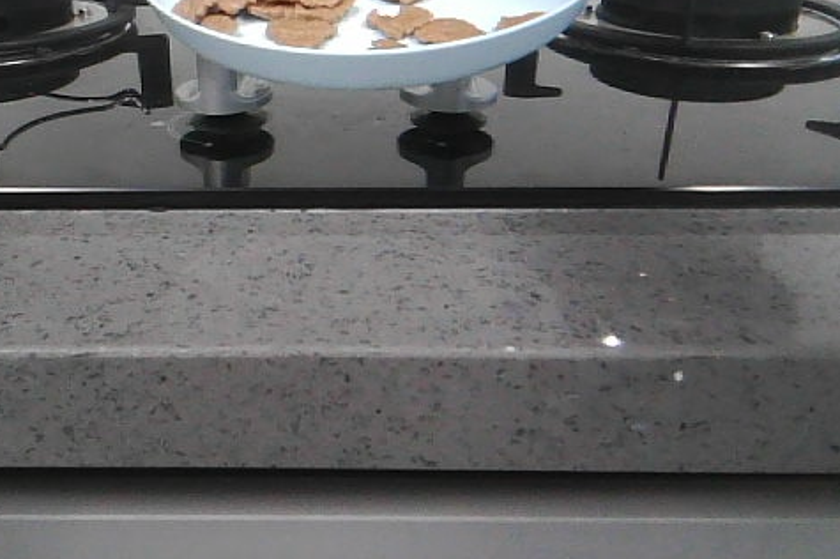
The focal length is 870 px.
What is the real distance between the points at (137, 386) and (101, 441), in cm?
2.2
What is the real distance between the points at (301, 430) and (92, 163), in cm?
65.9
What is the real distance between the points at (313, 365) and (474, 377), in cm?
4.4
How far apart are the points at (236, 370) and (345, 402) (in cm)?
3.1
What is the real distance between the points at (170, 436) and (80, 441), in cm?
2.6
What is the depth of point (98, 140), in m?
0.851
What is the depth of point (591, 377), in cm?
23.5
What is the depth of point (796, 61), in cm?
44.5
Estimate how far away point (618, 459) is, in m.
0.245
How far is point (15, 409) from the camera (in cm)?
24.2
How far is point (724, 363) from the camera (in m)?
0.231
